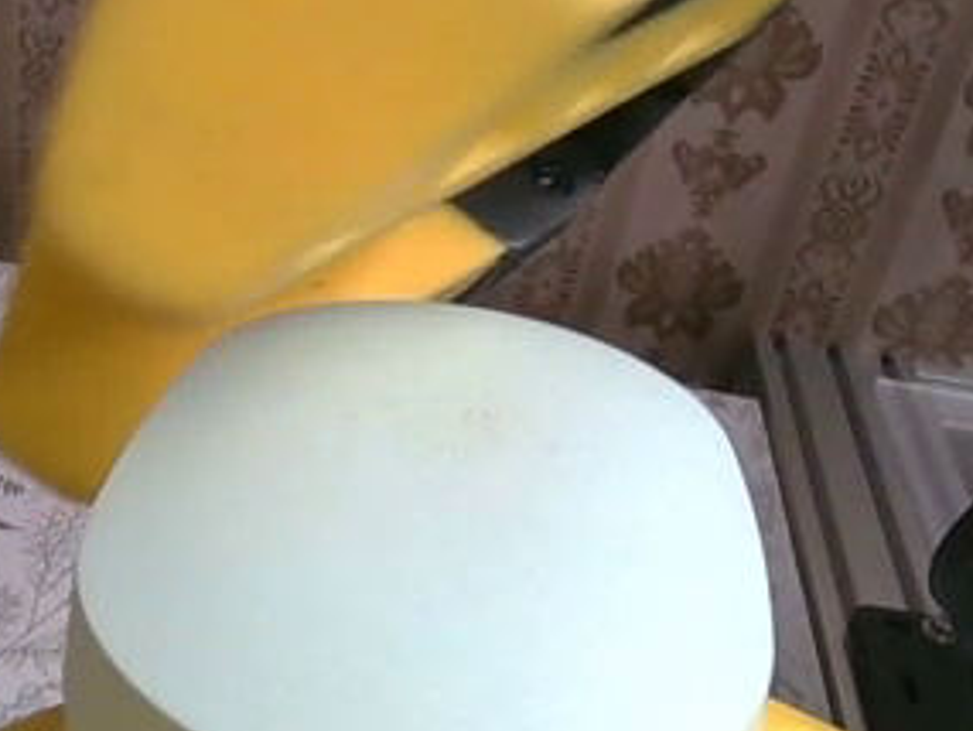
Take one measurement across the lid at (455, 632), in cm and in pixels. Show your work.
Actual size ≈ 3.9 cm
Opposite edges: (84, 556), (763, 696)
Size in pixels = √((763 - 84)² + (696 - 556)²) = 693 px
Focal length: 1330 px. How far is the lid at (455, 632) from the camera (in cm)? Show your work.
Distance from the camera = focal length × actual size / size in pixels = 1330 × 3.9 / 693 = 7.5 cm
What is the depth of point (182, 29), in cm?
8.3
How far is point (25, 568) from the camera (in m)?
0.511
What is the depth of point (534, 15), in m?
0.080
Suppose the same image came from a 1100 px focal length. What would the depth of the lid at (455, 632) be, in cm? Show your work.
Distance from the camera = focal length × actual size / size in pixels = 1100 × 3.9 / 693 = 6.2 cm
